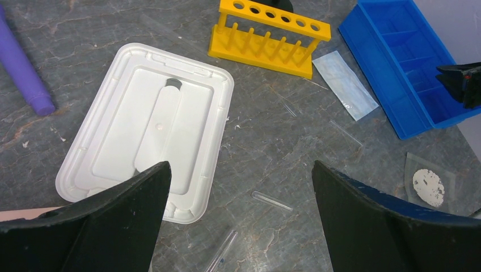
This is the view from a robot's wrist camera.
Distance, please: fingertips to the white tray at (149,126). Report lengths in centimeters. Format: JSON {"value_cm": 32}
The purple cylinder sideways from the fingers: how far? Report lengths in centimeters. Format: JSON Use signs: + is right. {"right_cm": -35}
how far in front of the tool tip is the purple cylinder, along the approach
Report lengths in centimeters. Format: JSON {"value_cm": 25}
